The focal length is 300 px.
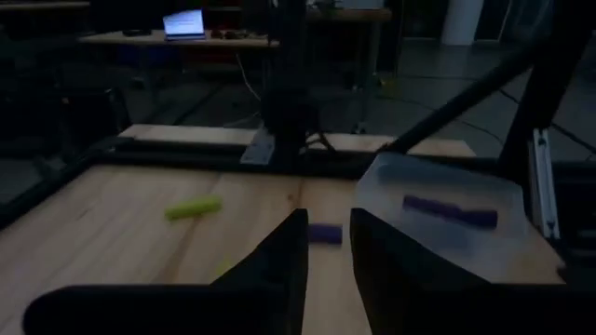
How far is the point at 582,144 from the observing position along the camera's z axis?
7.708 ft

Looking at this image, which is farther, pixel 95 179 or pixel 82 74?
pixel 82 74

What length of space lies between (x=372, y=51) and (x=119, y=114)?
6.376 feet

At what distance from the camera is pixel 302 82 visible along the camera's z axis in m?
0.461

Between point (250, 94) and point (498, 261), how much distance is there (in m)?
3.291

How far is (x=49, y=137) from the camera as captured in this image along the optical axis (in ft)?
7.304

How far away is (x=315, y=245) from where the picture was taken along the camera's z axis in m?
0.383

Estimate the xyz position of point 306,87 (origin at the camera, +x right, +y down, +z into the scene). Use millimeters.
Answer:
(10, -125, 459)

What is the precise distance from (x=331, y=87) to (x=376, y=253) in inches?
110.44

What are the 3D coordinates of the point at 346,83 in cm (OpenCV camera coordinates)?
(45.0, -83.6, 289.4)

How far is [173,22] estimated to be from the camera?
7.825 feet

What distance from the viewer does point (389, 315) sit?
0.070 m

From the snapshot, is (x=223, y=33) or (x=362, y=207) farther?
(x=223, y=33)

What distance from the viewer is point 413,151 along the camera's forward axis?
58.9cm

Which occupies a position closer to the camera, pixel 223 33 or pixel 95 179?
pixel 95 179

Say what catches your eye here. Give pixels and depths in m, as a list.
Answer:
- laptop screen (184, 23): 2.404 m

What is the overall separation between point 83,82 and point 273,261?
3433mm

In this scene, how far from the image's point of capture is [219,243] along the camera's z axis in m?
0.386
